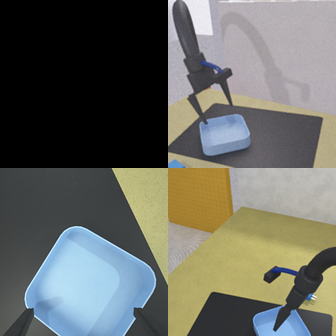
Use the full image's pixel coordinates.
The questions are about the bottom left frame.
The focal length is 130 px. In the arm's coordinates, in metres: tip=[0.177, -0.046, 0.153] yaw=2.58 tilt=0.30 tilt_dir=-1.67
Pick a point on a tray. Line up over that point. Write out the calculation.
Tray: at (89, 286)
Going straight down, the gripper lands at: (86, 292)
Gap right in the picture ≈ 0.005 m
Gap up in the picture ≈ 0.009 m
Picture right, in the arm's axes = (cos(yaw), sin(yaw)) = (cos(2.58), sin(2.58)) = (-0.846, 0.533)
Picture up, in the arm's axes = (-sin(yaw), cos(yaw)) = (-0.533, -0.846)
Move = gap right · picture right + gap up · picture up = 0.005 · (-0.846, 0.533) + 0.009 · (-0.533, -0.846) = (-0.009, -0.005) m
Goal = tip + move = (0.177, -0.046) + (-0.009, -0.005) = (0.168, -0.051) m
Distance to move = √((-0.009)² + (-0.005)²) = 0.010 m
Lined up before moving (within 0.02 m)? 0.010 < 0.02, so yes
